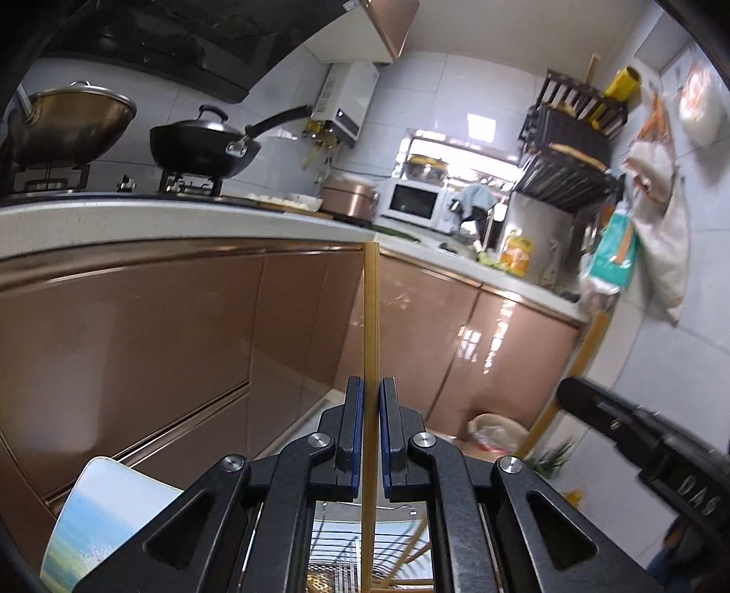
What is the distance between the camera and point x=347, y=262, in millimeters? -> 922 millimetres
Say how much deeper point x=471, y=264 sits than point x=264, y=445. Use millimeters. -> 170 millimetres
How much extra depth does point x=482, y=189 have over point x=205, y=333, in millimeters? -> 739 millimetres
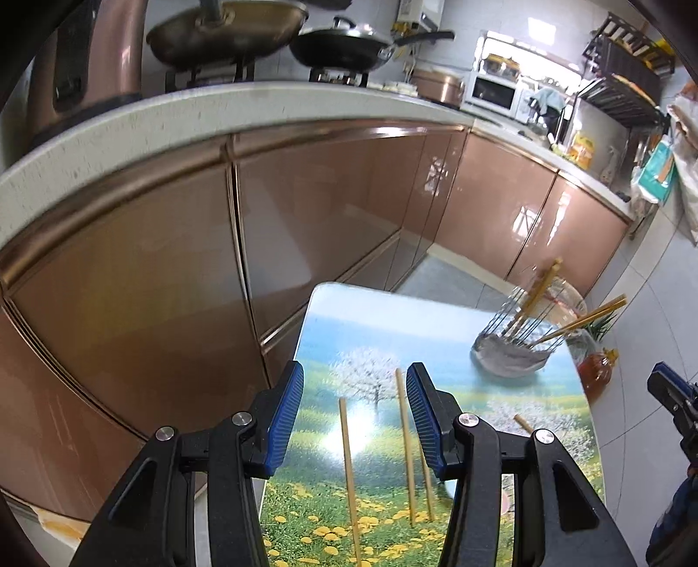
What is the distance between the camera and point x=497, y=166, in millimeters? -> 988 millimetres
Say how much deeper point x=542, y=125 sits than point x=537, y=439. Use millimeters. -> 954 millimetres
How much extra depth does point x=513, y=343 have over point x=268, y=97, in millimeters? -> 160 millimetres
